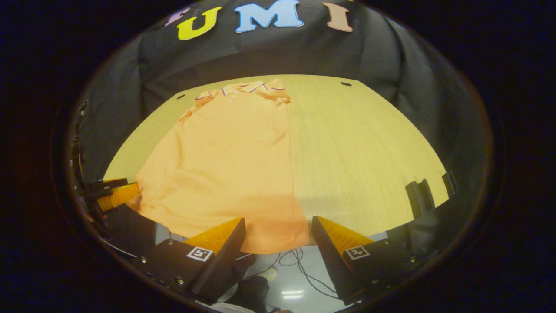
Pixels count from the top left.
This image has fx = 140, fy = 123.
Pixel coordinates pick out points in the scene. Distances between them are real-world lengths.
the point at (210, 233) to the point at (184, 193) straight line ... 123 millimetres
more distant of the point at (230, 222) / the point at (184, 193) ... the point at (184, 193)
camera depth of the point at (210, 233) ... 101 millimetres
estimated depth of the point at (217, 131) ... 288 millimetres
